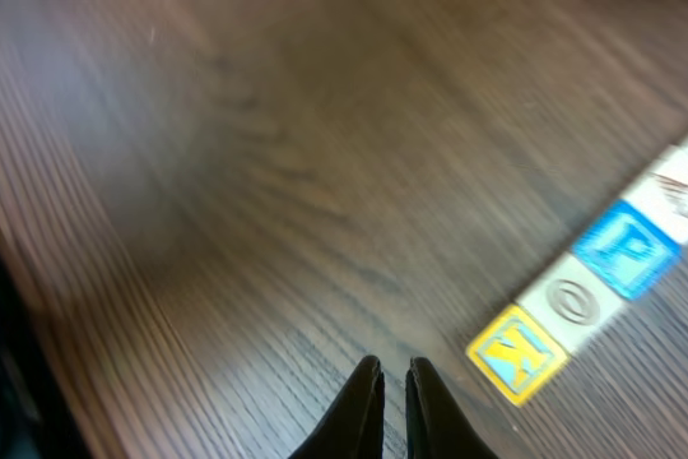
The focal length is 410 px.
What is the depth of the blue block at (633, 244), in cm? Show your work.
Real size ≈ 2.9 cm
Endpoints: (602, 278), (653, 223)
Size in the image = √((653 − 602)² + (278 − 223)²) = 75 px
Depth = focal length × real size ÷ size in the image = 410 × 2.9 ÷ 75 = 15.9 cm
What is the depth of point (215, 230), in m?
0.24
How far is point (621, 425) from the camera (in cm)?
18.0
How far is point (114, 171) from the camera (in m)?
0.27
